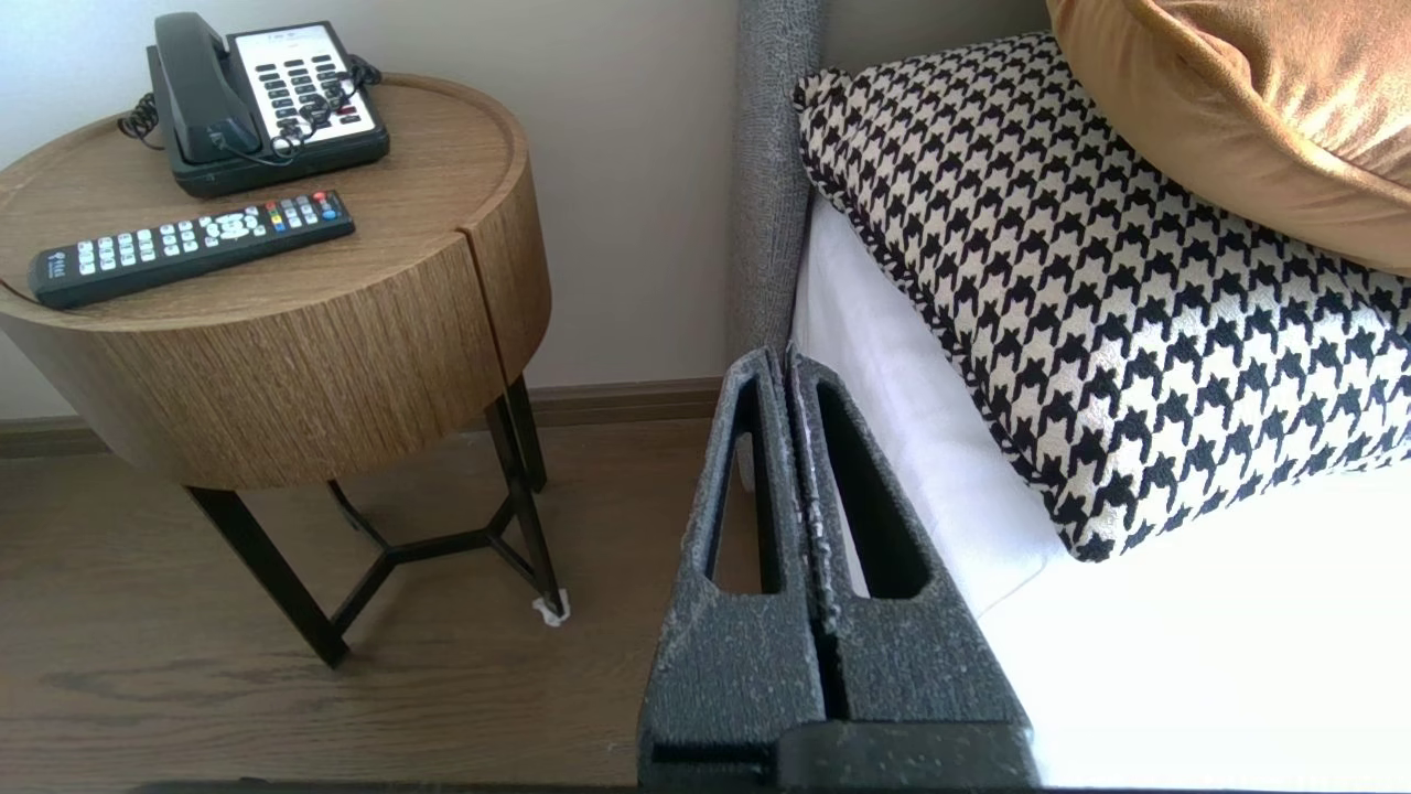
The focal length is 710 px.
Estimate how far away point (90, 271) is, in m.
0.438
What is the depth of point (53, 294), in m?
0.432
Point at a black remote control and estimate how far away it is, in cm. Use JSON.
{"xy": [90, 271], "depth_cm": 43.8}
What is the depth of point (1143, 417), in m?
0.292
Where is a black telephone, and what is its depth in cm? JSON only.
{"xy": [261, 106], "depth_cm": 56.8}
